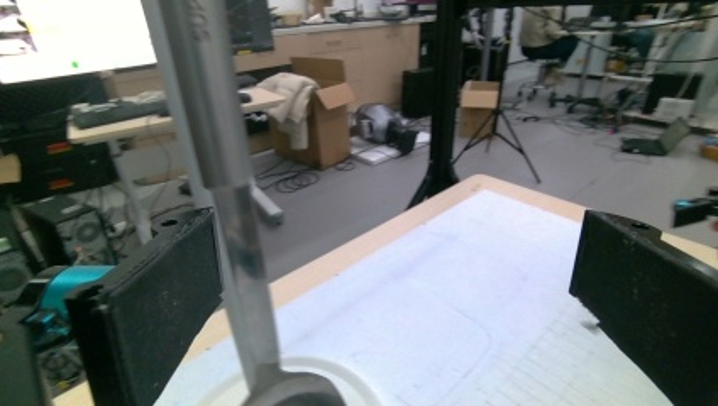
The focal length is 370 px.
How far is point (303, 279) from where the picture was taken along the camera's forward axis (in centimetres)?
54.5

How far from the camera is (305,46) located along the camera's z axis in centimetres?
274.9

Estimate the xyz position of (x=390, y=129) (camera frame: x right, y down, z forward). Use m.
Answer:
(0.235, -0.523, 2.666)

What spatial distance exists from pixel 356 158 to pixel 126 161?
4.566 feet

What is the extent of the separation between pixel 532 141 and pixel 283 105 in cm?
193.3

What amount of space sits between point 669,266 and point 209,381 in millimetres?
438

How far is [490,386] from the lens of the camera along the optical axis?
37.9 cm

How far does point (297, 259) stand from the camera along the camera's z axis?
5.266 feet

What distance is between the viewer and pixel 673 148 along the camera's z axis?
260.2cm

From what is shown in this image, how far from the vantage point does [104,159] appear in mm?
2255

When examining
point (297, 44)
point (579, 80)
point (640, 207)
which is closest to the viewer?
point (640, 207)

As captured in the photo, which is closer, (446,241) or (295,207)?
(446,241)

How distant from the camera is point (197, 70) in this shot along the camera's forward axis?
158mm

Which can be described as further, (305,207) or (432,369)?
(305,207)

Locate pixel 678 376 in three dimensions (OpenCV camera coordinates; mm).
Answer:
(58, 32, 66)

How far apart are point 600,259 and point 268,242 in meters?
1.722

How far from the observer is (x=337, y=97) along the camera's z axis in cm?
228.5

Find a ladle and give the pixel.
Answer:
(226, 210)
